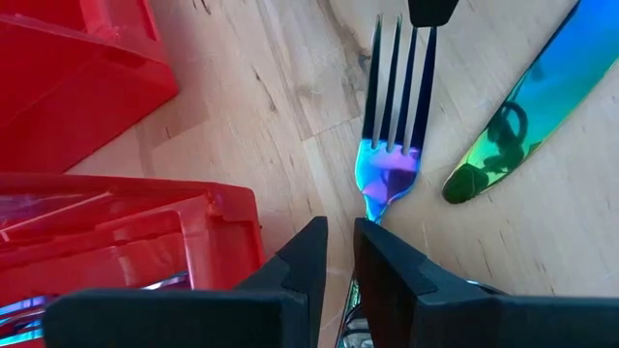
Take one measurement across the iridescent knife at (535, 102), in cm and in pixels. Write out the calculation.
Actual span ≈ 1.9 cm
Edge pixels: (515, 87), (560, 121)
Span in the image = √((560 - 515)² + (121 - 87)²) = 56 px
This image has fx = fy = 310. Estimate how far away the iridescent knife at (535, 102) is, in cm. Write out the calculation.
Distance = focal length · actual span / span in the image = 310 · 1.9 / 56 = 10.5 cm
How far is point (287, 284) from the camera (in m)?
0.062
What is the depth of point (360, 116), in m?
0.136
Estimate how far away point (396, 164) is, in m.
0.126
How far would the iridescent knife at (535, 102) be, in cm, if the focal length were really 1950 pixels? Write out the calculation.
Distance = focal length · actual span / span in the image = 1950 · 1.9 / 56 = 66.2 cm
